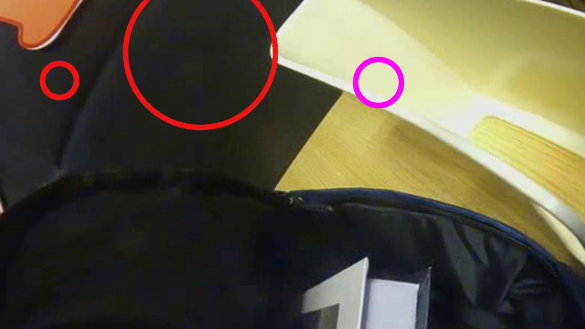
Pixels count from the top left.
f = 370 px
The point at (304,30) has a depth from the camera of 24.0 cm.
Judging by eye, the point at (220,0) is 38.8 cm from the camera.
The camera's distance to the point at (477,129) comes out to 28.4 cm.
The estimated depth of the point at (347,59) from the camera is 25.5 cm.
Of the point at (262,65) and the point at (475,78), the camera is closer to the point at (475,78).
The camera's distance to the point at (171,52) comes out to 39.4 cm.
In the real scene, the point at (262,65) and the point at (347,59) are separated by 21.1 cm, point to point.
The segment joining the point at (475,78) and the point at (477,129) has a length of 5.2 cm.
